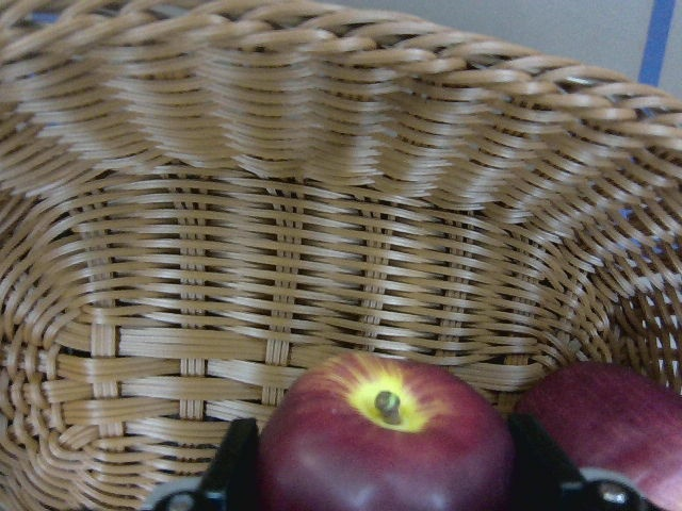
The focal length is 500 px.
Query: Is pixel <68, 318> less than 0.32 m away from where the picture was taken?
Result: yep
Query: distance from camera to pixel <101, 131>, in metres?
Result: 0.150
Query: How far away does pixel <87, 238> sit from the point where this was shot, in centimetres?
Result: 17.3
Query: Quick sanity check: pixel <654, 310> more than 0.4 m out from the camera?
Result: nope
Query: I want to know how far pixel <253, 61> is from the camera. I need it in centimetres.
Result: 12.9
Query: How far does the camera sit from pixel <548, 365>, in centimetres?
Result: 21.0
